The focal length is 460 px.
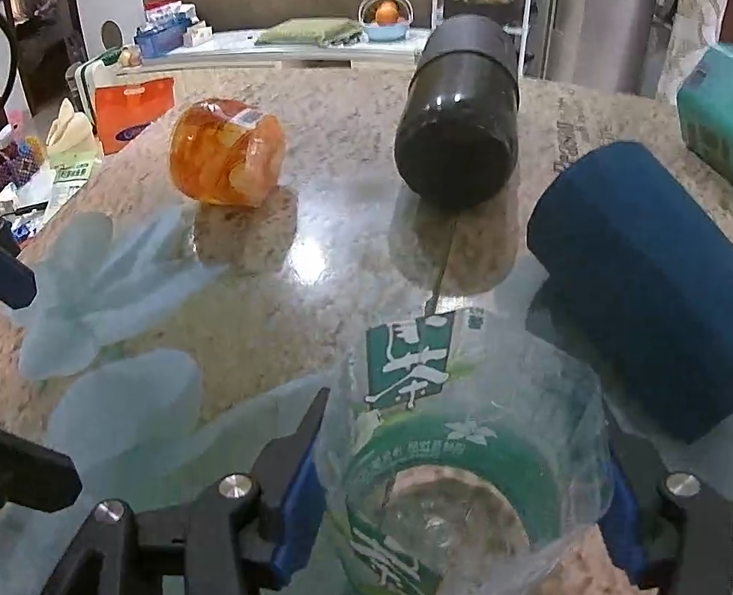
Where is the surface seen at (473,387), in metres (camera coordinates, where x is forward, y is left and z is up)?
(0.106, -0.025, -0.022)

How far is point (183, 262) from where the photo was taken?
0.253 meters

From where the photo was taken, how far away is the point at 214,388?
0.193 meters

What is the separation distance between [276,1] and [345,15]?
1.209 feet

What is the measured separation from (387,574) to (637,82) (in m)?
1.689

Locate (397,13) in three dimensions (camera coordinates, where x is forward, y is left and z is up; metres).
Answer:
(1.451, -0.069, 1.032)

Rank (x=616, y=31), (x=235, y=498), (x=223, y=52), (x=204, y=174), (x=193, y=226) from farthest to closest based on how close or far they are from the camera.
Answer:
(x=223, y=52), (x=616, y=31), (x=193, y=226), (x=204, y=174), (x=235, y=498)

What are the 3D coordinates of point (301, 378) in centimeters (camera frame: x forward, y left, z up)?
(19.3, 2.8, -3.4)

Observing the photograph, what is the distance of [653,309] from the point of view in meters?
0.138

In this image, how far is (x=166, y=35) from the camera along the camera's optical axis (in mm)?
1791

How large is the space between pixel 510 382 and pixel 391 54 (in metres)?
1.597

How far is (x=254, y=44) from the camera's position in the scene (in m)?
1.682

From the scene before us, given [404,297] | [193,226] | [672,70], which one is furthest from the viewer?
[672,70]

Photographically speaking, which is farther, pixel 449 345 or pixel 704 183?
pixel 704 183

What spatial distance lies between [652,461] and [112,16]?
3230mm

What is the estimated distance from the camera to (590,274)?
16.2 centimetres

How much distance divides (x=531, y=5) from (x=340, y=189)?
4.496 ft

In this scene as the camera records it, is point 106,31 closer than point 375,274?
No

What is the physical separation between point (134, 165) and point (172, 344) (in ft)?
0.721

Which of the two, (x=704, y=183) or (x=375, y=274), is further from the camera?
(x=704, y=183)

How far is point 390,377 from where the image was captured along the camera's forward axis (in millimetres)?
110

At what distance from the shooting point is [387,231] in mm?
252

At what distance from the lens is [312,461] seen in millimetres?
93
